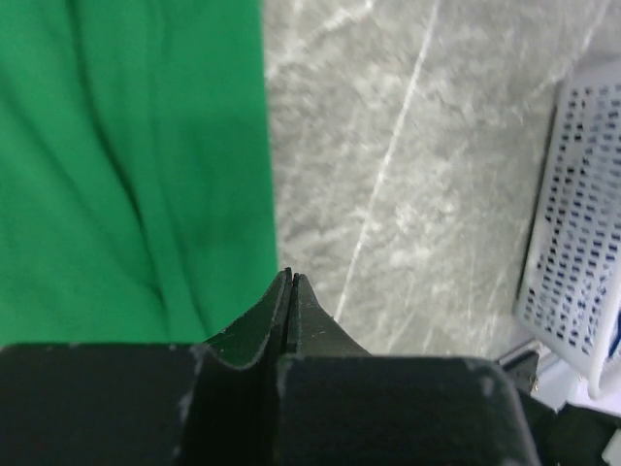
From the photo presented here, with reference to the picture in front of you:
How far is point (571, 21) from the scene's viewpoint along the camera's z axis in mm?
372

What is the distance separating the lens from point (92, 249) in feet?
0.599

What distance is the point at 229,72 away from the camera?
0.197 meters

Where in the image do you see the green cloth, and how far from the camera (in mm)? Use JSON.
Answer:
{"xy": [127, 164], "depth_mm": 181}

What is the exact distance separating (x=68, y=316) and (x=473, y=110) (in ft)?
1.079

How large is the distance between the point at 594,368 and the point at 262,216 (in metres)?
0.362

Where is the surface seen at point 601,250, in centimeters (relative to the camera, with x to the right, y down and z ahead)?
(27.1, 1.4, 34.9)

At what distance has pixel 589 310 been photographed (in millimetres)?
363

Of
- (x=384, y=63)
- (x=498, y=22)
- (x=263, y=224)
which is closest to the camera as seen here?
(x=263, y=224)

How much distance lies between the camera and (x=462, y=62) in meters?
0.303

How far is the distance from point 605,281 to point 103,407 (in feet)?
1.410

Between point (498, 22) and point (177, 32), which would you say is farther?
point (498, 22)

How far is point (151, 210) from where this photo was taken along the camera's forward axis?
0.635 ft

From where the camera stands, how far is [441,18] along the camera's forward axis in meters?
0.279

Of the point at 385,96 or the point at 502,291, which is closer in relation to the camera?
the point at 385,96

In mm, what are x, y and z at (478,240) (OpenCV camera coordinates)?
(169, 5, 378)

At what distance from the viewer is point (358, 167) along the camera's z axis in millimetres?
271

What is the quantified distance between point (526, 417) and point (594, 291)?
15.7 centimetres
